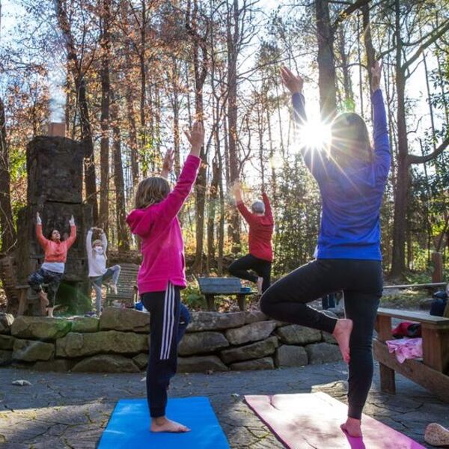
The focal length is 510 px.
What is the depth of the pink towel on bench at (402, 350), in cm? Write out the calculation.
Opposite edges: (388, 350), (422, 350)
True size ≈ 29.7 cm
Apparent size = 422 - 388 = 34 px
Depth = focal length * true size / apparent size = 510 * 29.7 / 34 = 445.5 cm
